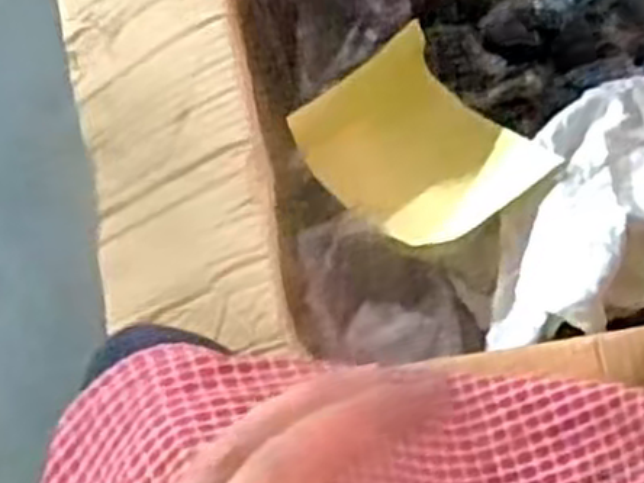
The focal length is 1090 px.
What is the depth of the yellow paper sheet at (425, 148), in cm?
81.7
